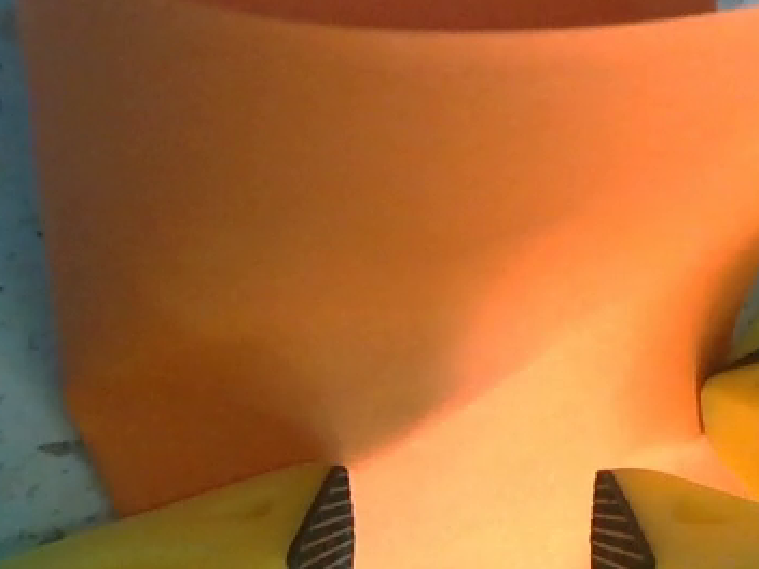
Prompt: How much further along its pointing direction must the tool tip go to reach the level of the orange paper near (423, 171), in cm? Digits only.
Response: 0.9

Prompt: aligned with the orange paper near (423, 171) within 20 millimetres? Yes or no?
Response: No

